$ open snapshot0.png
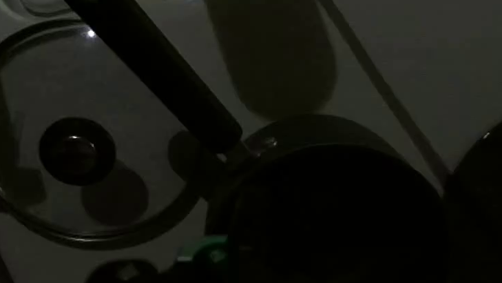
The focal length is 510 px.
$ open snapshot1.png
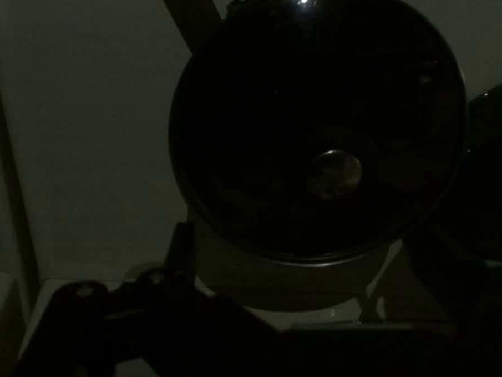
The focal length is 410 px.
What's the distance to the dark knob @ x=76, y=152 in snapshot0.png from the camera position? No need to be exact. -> Roughly 39 centimetres from the viewpoint.
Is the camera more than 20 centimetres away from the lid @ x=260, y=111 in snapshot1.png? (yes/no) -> yes
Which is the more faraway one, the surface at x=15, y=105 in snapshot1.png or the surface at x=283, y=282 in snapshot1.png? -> The farther one is the surface at x=283, y=282 in snapshot1.png.
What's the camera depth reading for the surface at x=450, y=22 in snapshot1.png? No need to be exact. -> Looks like 34 centimetres.
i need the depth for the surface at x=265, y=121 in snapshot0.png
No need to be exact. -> 45 centimetres, roughly.
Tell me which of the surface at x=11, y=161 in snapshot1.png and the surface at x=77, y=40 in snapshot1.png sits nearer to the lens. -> The surface at x=77, y=40 in snapshot1.png is closer to the camera.
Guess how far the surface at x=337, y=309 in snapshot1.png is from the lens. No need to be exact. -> It's roughly 47 centimetres from the lens.
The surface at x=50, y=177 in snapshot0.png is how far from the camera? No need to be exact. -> 46 centimetres or so.
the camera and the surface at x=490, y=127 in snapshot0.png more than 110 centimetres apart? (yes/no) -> no
